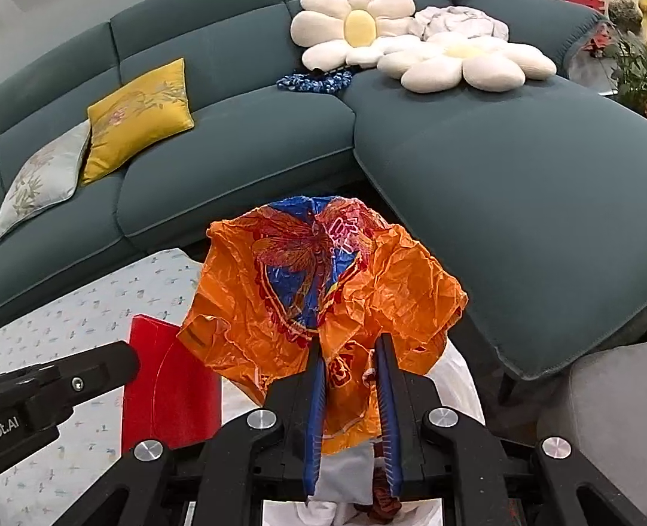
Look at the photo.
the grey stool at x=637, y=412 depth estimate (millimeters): 361
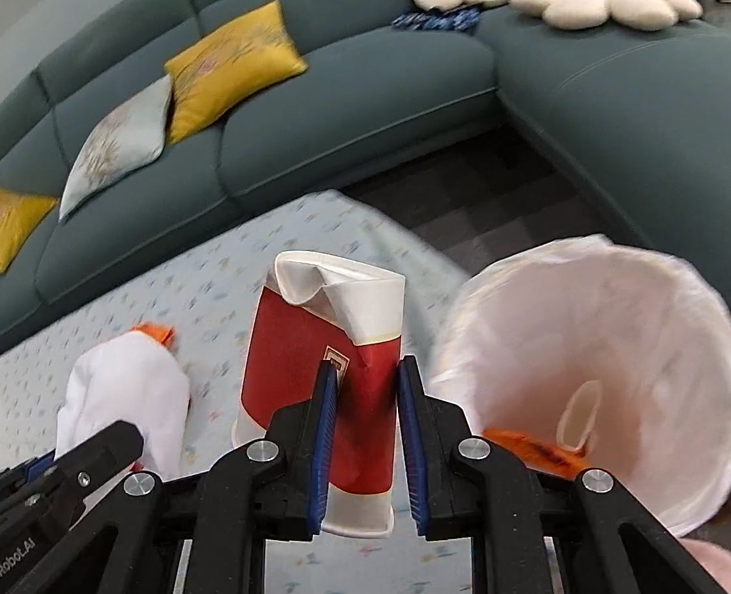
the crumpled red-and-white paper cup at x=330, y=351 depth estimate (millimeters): 127
